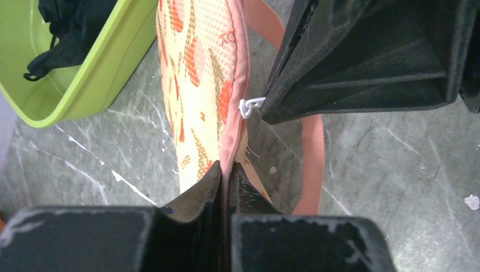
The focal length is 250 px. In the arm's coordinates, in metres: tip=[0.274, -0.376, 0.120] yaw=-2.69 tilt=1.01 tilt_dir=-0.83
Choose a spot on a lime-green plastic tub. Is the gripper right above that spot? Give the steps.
Lime-green plastic tub: at (96, 73)
Spot straight below the gripper: (279, 161)
Error right in the picture ≈ -0.193 m
Error up in the picture ≈ 0.096 m
Picture right, in the arm's axes = (cos(yaw), sin(yaw)) = (cos(-2.69), sin(-2.69)) = (-0.900, -0.436)
Picture up, in the arm's axes = (-sin(yaw), cos(yaw)) = (0.436, -0.900)
Move = error right × picture right + error up × picture up = -0.193 × (-0.900, -0.436) + 0.096 × (0.436, -0.900) = (0.216, -0.002) m
Target = tip + move = (0.274, -0.376) + (0.216, -0.002) = (0.490, -0.378) m
Length of the move = √(0.216² + (-0.002)²) = 0.216 m
Lined up (within 0.02 m)? 0.216 ≥ 0.02, so no
